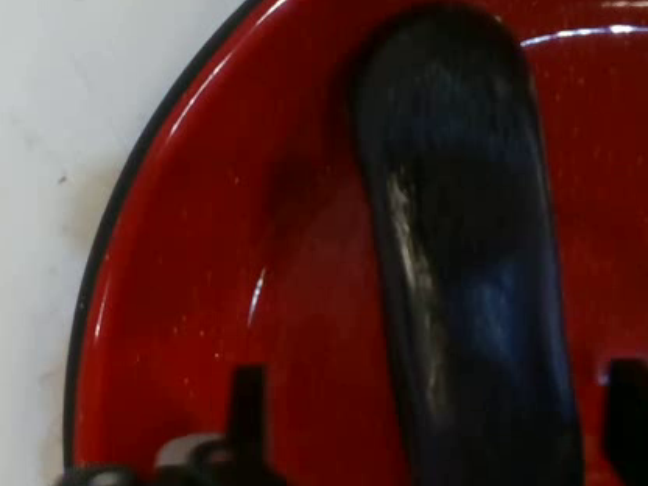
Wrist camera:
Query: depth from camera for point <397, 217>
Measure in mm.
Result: Looks like 198 mm.
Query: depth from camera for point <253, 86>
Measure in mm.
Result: Looks like 206 mm.
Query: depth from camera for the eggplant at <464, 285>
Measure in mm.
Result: Looks like 194 mm.
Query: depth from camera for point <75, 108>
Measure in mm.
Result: Looks like 241 mm.
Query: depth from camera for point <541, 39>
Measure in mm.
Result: Looks like 226 mm.
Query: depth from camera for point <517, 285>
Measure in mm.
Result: Looks like 194 mm.
